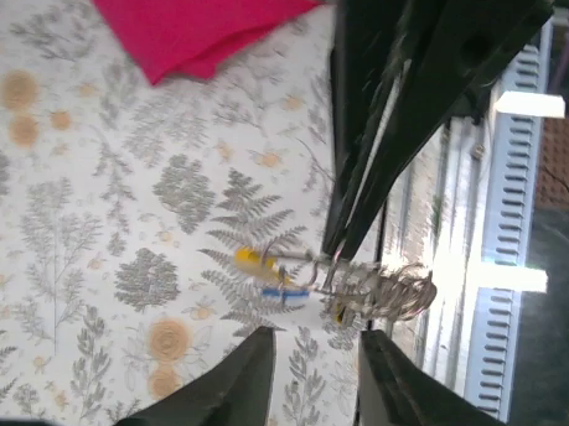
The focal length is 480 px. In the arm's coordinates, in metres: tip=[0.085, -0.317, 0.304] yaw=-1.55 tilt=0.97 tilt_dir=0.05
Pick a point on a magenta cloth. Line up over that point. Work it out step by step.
Magenta cloth: at (180, 22)
Going straight down, the gripper lands at: (330, 326)
Gap right in the image ≈ -0.135 m
Gap up in the image ≈ 0.273 m
Image right, in the arm's axes = (cos(yaw), sin(yaw)) = (cos(-1.55), sin(-1.55)) = (0.021, -1.000)
Image up, in the arm's axes = (-sin(yaw), cos(yaw)) = (1.000, 0.021)
Move = gap right · image right + gap up · image up = -0.135 · (0.021, -1.000) + 0.273 · (1.000, 0.021) = (0.270, 0.141) m
Target = tip + move = (0.085, -0.317) + (0.270, 0.141) = (0.355, -0.176) m
Distance to move = √(0.270² + 0.141²) = 0.305 m
Lined up already (within 0.02 m)? 0.305 ≥ 0.02, so no
